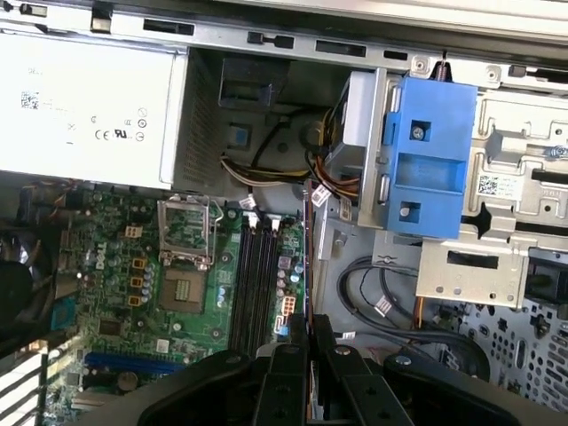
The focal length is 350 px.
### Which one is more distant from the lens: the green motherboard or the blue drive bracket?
The green motherboard.

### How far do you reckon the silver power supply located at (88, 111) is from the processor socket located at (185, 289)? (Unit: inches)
7.7 inches.

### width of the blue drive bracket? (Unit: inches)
1.7 inches.

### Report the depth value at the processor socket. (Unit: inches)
13.4 inches.

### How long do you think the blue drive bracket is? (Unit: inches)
3.2 inches.

